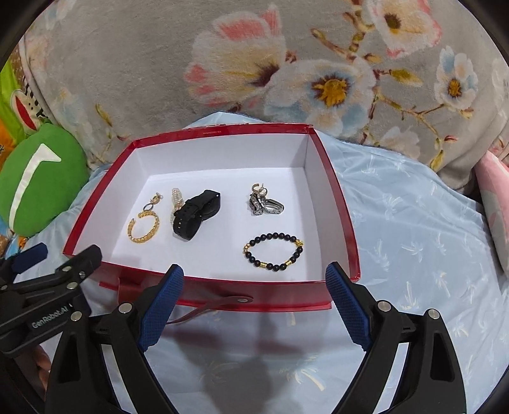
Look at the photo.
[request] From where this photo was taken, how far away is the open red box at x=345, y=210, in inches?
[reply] about 6.8 inches
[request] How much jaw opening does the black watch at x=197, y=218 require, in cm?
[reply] about 3.8 centimetres
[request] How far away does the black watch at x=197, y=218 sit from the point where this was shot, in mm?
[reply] about 266 millimetres
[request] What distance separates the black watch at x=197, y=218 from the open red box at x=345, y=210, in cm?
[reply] about 19.0 centimetres
